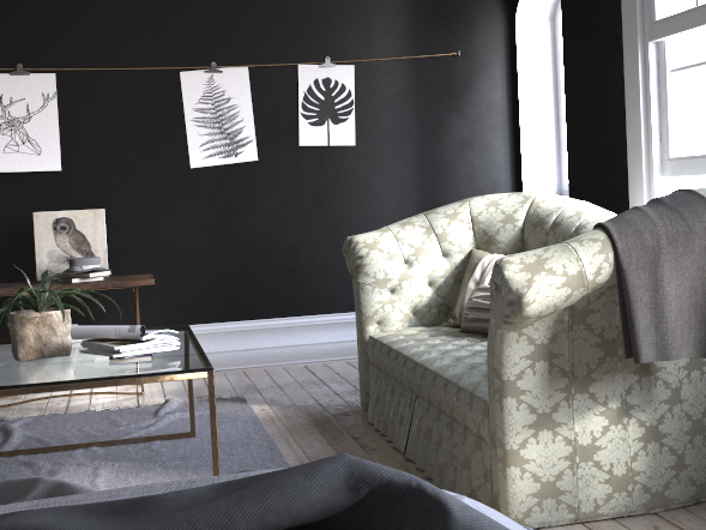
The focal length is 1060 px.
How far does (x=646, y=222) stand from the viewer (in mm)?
3413

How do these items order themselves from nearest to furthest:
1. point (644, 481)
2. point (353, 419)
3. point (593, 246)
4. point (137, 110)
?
point (593, 246), point (644, 481), point (353, 419), point (137, 110)

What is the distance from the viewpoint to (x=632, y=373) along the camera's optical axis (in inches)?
143

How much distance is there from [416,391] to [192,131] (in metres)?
3.31

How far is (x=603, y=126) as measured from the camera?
638 centimetres

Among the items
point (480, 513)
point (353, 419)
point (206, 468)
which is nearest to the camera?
point (480, 513)

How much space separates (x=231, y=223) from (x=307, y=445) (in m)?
2.70

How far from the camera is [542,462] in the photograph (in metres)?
3.59

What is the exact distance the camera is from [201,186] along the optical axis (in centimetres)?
736

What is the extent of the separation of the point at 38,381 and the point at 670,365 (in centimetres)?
222

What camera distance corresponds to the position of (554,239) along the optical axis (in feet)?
17.9

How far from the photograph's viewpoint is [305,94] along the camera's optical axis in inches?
294

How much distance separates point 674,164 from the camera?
5474 mm

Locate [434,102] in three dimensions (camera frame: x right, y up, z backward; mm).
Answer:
(593, 1181, -7680)

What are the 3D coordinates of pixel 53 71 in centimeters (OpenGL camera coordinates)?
(-198, 128, -712)

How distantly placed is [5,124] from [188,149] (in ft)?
3.89

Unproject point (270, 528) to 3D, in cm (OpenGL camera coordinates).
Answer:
(-10, -34, -137)

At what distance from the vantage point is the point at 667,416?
3.69 metres

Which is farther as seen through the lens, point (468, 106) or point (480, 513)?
point (468, 106)

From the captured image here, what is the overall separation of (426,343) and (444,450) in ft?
2.98

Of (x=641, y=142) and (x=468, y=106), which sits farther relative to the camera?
(x=468, y=106)

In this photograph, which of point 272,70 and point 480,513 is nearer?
point 480,513

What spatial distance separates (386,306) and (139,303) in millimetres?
2280
